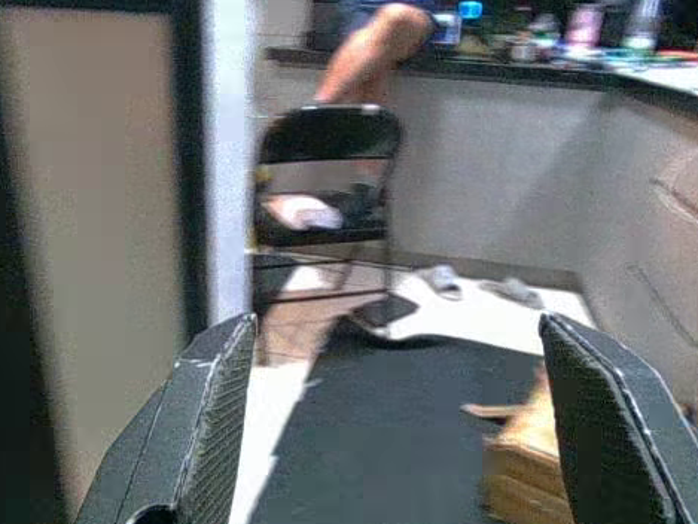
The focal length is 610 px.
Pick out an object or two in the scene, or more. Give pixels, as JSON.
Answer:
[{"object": "black folding chair", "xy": [326, 149]}]

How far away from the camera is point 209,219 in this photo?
1013 millimetres

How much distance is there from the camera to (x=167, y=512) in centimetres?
6.7

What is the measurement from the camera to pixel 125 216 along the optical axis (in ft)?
2.93

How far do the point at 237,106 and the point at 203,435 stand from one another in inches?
41.64

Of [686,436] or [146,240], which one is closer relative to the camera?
[686,436]

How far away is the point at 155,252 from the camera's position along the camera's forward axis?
3.105ft

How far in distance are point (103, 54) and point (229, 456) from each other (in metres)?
0.85

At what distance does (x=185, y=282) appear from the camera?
1.00 metres

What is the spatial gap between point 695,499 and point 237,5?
1.08 meters

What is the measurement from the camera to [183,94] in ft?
3.01

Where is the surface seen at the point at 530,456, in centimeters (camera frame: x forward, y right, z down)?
(109.4, 32.1, 34.4)

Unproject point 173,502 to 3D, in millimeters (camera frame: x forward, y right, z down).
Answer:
(67, -19, 27)

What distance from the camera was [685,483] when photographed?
0.07 metres

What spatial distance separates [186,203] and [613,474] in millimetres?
940

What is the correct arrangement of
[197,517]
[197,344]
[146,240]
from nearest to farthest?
1. [197,517]
2. [197,344]
3. [146,240]

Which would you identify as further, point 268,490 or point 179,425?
point 268,490

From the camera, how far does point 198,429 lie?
7.6 cm
